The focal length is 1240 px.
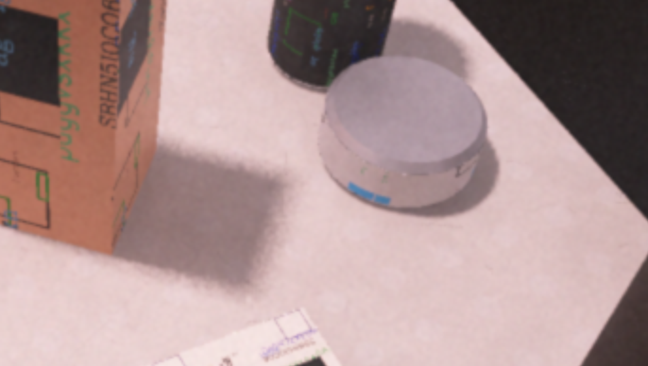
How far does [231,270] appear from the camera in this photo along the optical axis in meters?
0.62

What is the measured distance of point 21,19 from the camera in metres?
0.51

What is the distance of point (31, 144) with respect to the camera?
563 millimetres

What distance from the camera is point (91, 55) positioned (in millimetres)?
514

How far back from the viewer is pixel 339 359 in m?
0.59

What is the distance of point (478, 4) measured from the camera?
1.83m

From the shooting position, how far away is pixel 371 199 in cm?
65.6

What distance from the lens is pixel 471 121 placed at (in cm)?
66.2

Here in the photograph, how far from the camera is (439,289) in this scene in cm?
63.1
